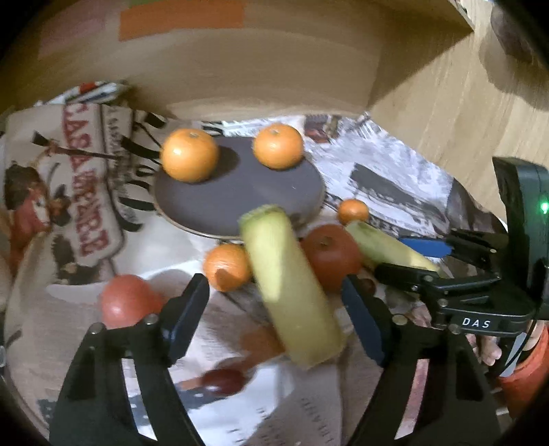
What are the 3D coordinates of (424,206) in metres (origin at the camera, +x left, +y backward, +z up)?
(-0.233, -0.268, 0.023)

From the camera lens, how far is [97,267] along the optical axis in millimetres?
141

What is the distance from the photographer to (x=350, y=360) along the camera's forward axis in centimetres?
11.8

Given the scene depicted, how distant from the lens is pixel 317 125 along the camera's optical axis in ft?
1.36

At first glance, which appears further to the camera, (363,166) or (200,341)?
(363,166)

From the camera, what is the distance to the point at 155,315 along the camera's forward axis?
7.0 cm

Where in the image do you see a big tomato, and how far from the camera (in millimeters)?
[331, 256], 138 millimeters

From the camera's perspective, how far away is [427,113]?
0.28 m

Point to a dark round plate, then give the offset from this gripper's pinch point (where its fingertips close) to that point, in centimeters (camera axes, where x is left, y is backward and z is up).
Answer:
(237, 199), offset (4.0, -9.2, 5.8)

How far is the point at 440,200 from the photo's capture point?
29.8 cm

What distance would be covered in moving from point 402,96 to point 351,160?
8.22 inches

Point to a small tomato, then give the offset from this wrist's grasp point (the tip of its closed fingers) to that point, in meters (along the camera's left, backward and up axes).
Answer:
(129,302), offset (0.087, 0.034, -0.014)

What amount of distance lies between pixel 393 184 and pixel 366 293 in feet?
0.92

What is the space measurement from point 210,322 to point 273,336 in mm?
45

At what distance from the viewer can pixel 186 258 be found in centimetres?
16.9

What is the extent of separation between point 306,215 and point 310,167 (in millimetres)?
94

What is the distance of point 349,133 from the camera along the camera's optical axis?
1.479 ft

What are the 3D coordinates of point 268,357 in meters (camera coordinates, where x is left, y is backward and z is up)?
(0.004, -0.118, -0.090)

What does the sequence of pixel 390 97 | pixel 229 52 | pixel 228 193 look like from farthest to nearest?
pixel 390 97, pixel 229 52, pixel 228 193

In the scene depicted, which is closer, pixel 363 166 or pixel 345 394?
pixel 345 394
